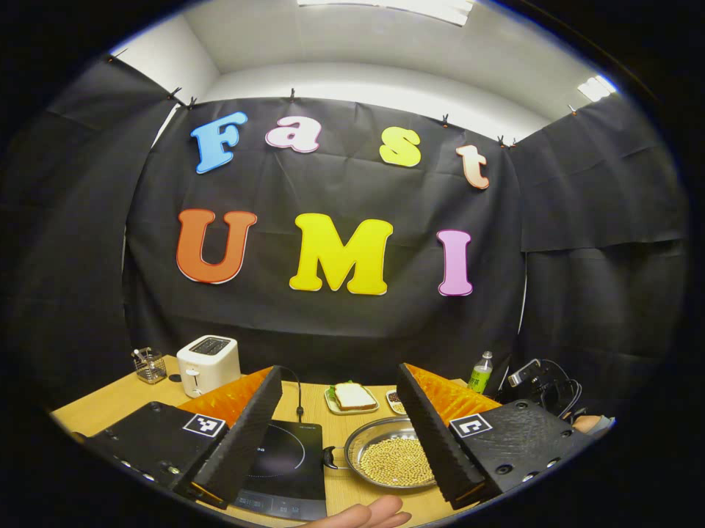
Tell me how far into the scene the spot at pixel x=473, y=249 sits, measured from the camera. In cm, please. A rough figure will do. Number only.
84
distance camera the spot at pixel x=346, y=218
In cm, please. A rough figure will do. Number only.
79
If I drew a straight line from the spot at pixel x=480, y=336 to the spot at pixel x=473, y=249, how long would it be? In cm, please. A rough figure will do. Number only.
40
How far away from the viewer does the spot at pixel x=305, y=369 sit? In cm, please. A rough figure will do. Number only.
72
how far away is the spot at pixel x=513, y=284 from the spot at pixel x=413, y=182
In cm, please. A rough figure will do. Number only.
66
